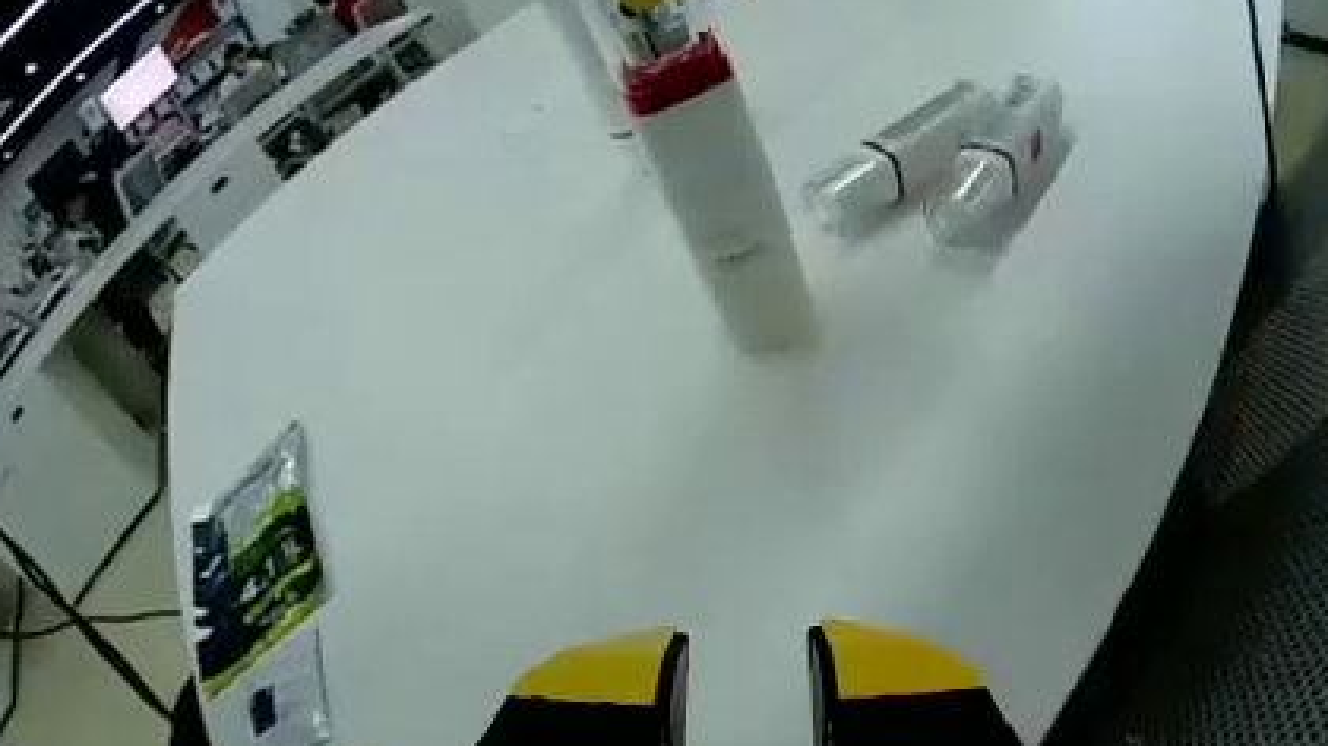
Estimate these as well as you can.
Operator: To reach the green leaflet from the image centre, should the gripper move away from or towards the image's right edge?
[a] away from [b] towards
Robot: [a] away from
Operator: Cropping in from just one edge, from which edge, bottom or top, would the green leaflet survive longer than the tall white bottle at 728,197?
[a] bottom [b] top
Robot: [b] top
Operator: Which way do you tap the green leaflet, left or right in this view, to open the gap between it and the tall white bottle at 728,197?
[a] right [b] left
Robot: [b] left
